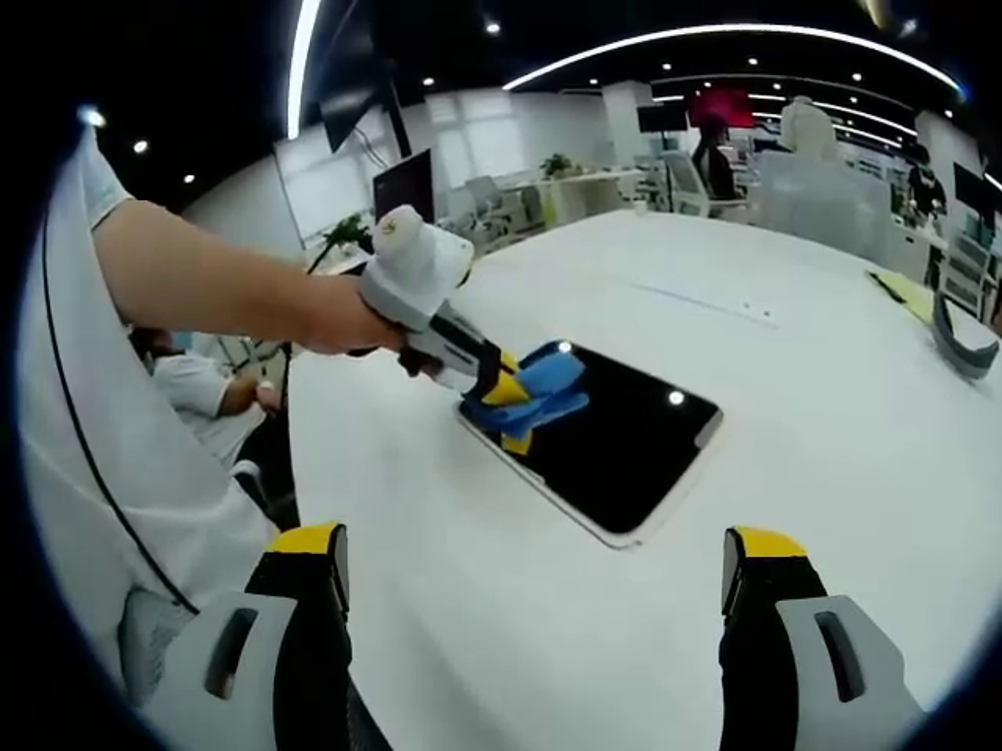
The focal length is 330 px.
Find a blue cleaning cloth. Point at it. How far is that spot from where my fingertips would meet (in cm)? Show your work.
Where the fingertips would meet: at (547, 517), depth ≈ 12.8 cm
Blue cleaning cloth: at (551, 376), depth ≈ 30.7 cm
Forward = object depth - fingertip depth = 30.7 - 12.8 = 17.9 cm
Right of the fingertips ≈ 1.8 cm
Down from the fingertips ≈ -6.1 cm
Total distance = √(forward² + right² + down²) = √(17.9² + 1.8² + (-6.1)²) = 19.0 cm
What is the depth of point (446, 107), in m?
3.180
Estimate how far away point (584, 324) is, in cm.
43.4
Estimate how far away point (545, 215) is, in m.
3.691
